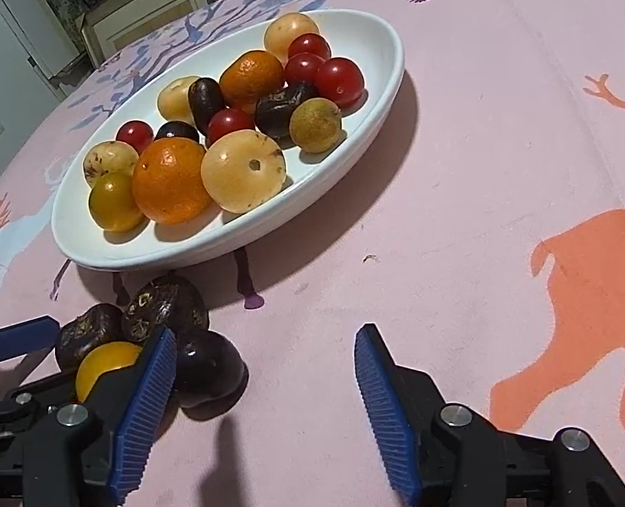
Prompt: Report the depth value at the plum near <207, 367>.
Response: Somewhere near 15.0 centimetres.

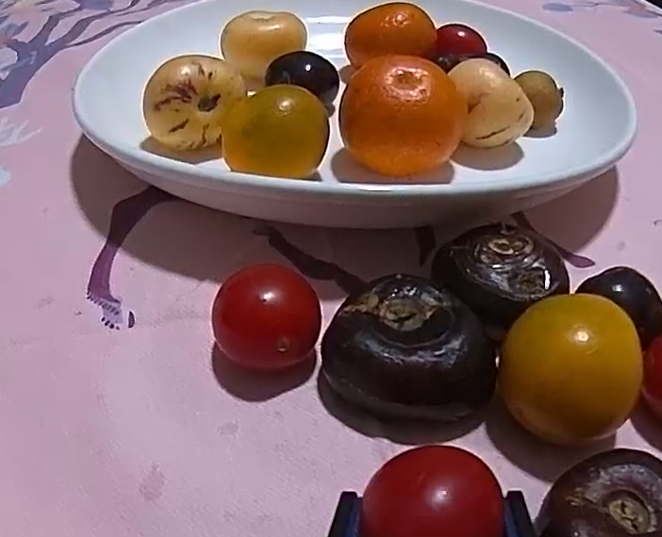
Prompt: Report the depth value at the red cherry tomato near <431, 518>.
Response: Somewhere near 9.6 centimetres.

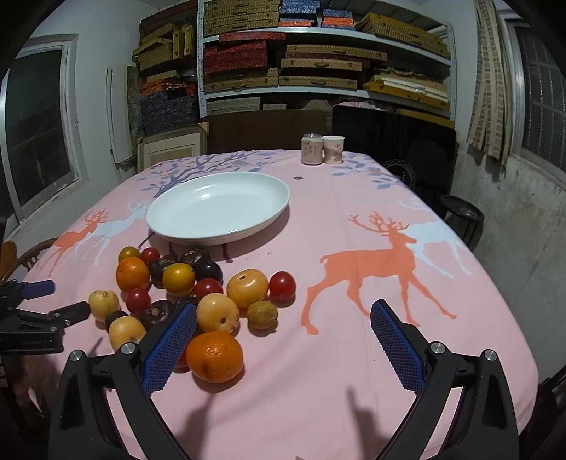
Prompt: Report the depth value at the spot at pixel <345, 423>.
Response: Somewhere near 11.6 centimetres.

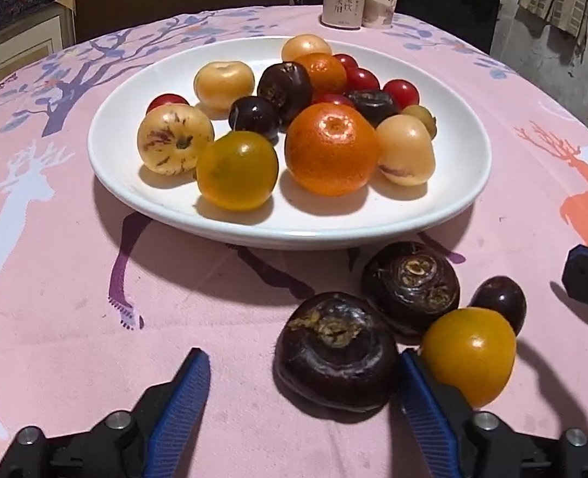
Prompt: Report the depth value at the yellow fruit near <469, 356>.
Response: Somewhere near 9.1 centimetres.

